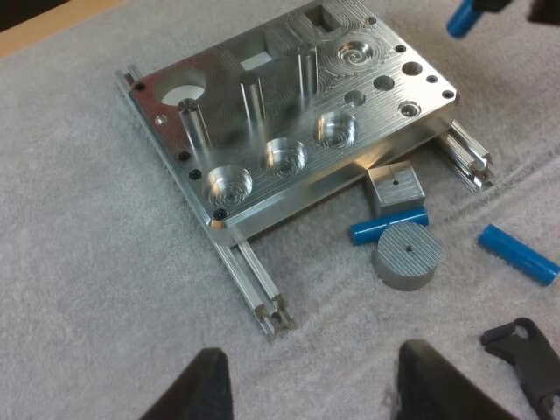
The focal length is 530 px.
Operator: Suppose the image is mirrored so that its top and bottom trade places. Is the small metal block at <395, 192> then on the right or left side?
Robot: right
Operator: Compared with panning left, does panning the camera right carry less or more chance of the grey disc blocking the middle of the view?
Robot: more
